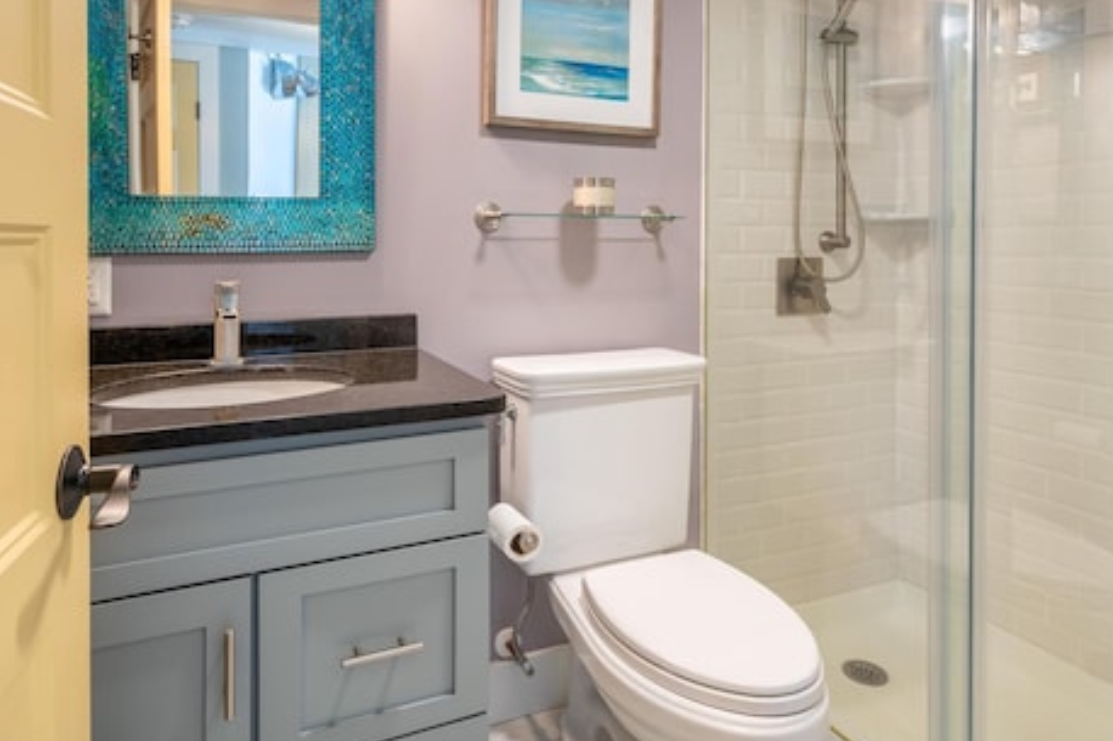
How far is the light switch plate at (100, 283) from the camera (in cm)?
138.1
